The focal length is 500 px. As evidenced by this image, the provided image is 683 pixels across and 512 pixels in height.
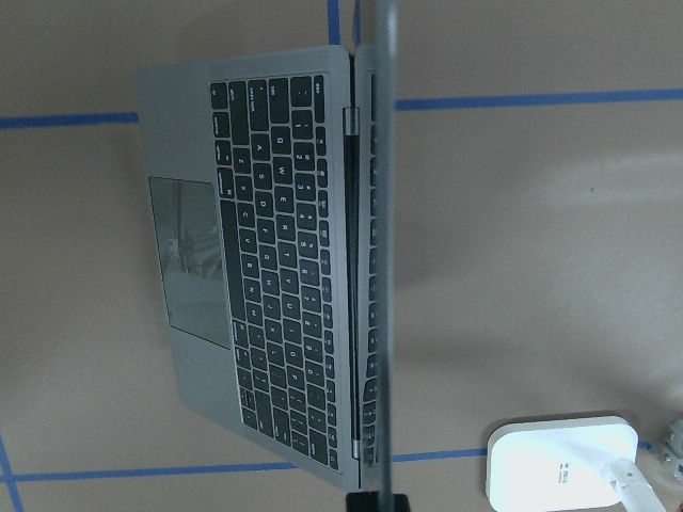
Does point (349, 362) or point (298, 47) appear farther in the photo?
point (298, 47)

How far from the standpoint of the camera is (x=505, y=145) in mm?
454

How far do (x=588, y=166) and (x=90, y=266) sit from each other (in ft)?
1.596

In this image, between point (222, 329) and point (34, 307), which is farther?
point (34, 307)

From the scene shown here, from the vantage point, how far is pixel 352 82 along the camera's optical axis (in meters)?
0.272

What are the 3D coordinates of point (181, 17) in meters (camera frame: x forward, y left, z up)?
(0.420, 0.136, 0.204)

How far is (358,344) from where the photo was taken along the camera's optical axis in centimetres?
32.0

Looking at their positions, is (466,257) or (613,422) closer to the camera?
(466,257)

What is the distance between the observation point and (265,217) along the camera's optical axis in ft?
1.090

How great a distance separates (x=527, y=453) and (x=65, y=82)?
1.932 ft

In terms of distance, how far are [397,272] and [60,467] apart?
1.446 ft

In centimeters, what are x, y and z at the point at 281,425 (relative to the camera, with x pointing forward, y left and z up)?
(38.1, 4.6, -12.9)

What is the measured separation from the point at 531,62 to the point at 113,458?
0.592 meters

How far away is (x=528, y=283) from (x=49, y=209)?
1.545ft

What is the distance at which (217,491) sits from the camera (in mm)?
568

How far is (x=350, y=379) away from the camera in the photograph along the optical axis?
0.329m

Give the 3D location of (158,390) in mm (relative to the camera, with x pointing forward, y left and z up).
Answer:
(530, 196, -142)

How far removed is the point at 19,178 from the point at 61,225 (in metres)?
0.055

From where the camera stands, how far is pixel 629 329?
1.678ft

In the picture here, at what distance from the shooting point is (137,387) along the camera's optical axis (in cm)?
52.8

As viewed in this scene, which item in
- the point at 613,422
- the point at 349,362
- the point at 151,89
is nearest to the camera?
the point at 349,362

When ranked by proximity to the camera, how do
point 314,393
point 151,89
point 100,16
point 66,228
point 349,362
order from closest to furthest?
point 349,362
point 314,393
point 151,89
point 100,16
point 66,228

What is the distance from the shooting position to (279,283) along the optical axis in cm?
34.2
